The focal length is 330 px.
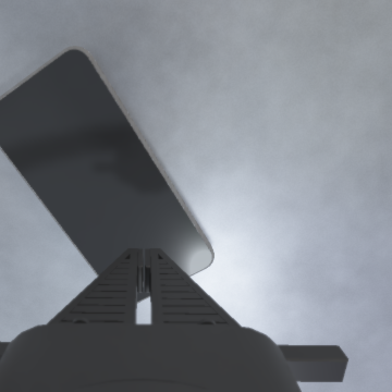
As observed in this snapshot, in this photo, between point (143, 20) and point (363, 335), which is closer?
point (143, 20)

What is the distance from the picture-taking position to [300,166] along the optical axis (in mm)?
211

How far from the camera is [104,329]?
0.08 metres

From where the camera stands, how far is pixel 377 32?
0.19 meters

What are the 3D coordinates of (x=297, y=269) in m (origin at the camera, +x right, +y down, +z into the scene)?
(0.067, 0.049, 0.236)

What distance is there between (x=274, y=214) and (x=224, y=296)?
6.8 centimetres

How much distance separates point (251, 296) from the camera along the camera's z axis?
23.9 centimetres

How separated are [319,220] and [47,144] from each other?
0.17 meters

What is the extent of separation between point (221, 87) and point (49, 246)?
149mm

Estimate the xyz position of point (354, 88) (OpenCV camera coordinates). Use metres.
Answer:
(0.086, -0.060, 0.200)

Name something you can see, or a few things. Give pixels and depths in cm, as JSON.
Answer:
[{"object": "phone", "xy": [92, 166], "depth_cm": 18.8}]

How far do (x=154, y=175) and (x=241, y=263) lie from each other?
0.284ft

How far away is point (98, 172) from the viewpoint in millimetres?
189

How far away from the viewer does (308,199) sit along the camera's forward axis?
0.720 feet

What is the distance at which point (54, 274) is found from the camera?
217 millimetres

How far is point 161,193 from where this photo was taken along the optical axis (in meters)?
0.20
